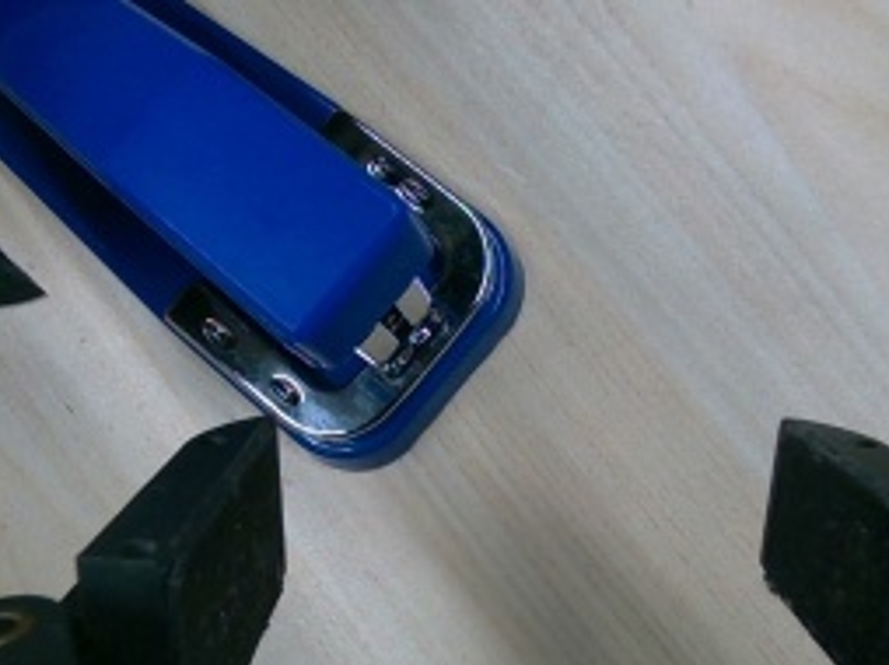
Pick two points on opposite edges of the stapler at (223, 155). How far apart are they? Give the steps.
Physical size: about 5.3 cm
Opposite edges: (119, 275), (292, 77)
Size in the image = sqrt((292 - 119)^2 + (275 - 77)^2) = 263 px
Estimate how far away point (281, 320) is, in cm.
9.5
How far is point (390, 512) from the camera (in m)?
0.152
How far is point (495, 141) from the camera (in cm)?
15.8
